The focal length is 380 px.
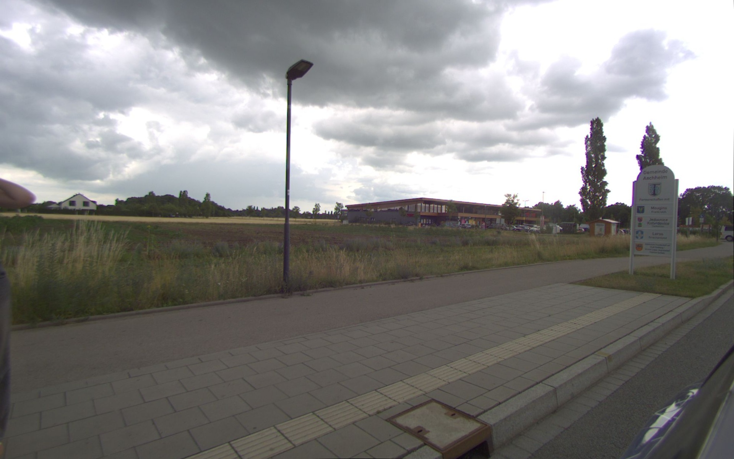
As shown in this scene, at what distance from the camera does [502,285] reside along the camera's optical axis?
8.50 metres

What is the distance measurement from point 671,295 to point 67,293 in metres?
10.2

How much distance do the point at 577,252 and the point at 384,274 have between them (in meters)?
12.0

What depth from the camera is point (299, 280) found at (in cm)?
751

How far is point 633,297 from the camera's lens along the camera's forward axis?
6991 mm

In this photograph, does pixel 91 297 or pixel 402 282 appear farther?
pixel 402 282

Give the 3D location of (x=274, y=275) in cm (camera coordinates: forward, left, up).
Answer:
(738, 170, -93)

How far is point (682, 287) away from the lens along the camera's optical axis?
7.82m

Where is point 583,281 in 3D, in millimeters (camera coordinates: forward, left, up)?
(9207, -5366, -1315)

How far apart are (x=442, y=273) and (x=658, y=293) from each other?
4.56 meters

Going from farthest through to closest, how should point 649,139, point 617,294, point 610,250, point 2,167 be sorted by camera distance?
point 649,139 → point 610,250 → point 617,294 → point 2,167

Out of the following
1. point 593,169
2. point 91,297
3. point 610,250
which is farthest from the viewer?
point 593,169

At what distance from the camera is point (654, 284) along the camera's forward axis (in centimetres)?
800

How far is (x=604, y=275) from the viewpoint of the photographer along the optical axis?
973 centimetres

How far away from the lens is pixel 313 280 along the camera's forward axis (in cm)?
786

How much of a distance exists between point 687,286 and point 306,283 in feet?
26.2

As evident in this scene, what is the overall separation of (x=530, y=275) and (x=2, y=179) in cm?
1046

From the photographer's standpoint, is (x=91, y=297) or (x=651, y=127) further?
(x=651, y=127)

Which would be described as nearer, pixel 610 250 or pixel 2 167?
pixel 2 167

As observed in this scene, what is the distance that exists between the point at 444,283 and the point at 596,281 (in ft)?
11.8

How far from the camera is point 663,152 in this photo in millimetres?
52107

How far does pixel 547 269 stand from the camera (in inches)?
461

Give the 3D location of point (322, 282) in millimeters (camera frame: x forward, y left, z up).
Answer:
(7930, 831, -1150)
